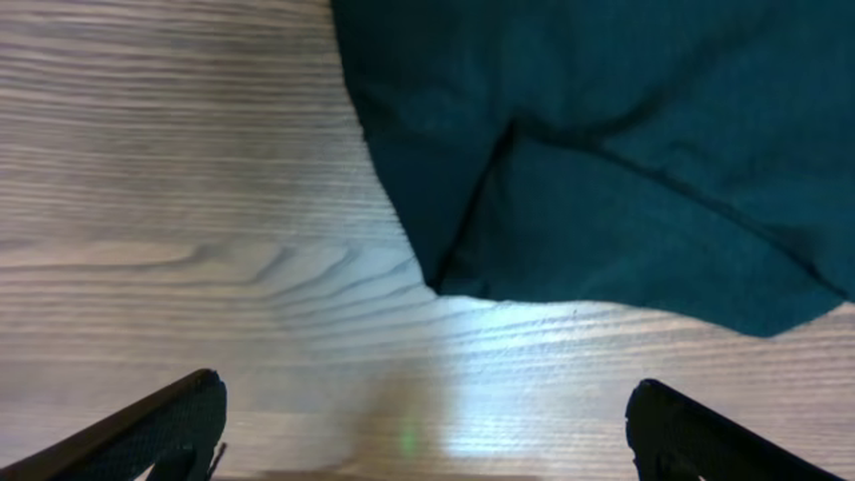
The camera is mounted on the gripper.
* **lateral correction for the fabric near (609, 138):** right
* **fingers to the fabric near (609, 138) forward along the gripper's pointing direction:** 96 mm
